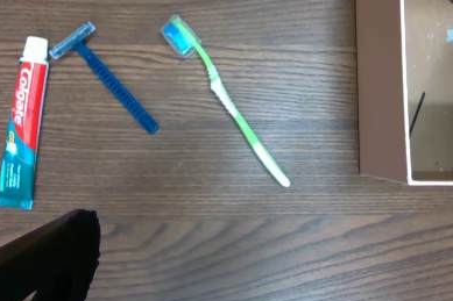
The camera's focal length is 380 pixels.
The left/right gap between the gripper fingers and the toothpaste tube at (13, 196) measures twenty-two centimetres left.
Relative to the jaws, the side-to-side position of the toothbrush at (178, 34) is nine centimetres left.
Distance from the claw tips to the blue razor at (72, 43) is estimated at thirty-one centimetres.
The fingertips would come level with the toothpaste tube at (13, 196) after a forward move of seventeen centimetres.
